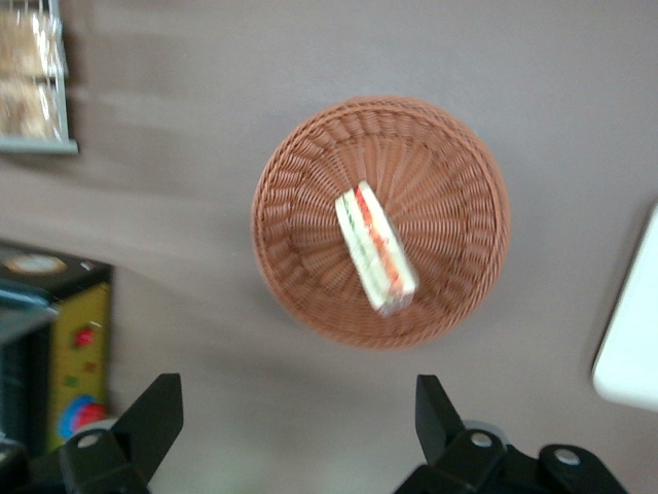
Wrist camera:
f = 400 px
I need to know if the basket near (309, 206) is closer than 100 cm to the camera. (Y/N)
Y
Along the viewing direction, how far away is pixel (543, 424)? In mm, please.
approx. 547 mm
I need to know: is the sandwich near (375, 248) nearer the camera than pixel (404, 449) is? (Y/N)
Y
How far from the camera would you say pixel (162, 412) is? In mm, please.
approx. 132 mm
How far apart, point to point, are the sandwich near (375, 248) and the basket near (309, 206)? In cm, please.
approx. 12 cm
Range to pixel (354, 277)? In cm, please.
approx. 51 cm
